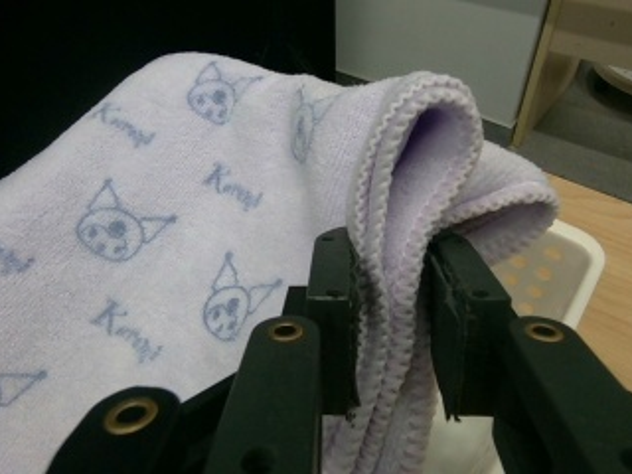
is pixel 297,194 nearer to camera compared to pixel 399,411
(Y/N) N
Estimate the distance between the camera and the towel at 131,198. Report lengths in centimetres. 14.2 cm
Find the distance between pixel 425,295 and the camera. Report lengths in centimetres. 9.4 cm
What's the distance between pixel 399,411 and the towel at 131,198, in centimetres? 10.5 cm
